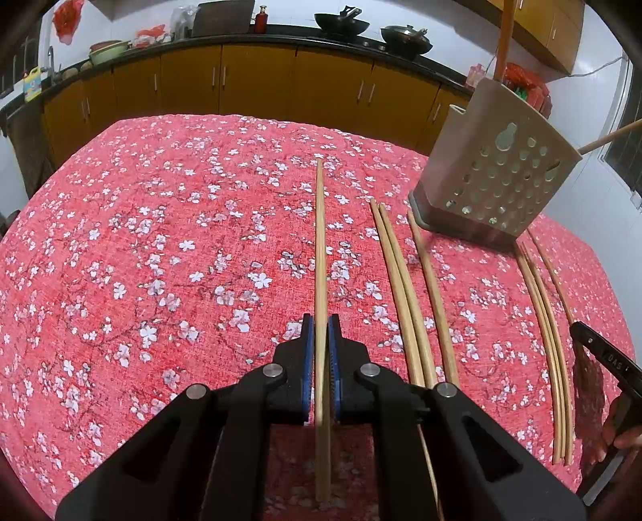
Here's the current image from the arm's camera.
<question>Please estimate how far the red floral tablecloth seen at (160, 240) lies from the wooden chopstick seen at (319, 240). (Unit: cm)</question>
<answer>11.1 cm</answer>
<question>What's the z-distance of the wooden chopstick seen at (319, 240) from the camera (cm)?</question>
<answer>16.6 cm</answer>
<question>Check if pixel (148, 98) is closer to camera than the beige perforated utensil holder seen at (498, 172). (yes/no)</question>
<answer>no</answer>
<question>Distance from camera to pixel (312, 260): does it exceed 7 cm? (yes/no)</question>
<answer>yes</answer>
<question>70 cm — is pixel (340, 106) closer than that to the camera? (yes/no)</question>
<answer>no</answer>
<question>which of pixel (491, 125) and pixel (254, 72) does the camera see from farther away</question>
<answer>pixel (254, 72)</answer>
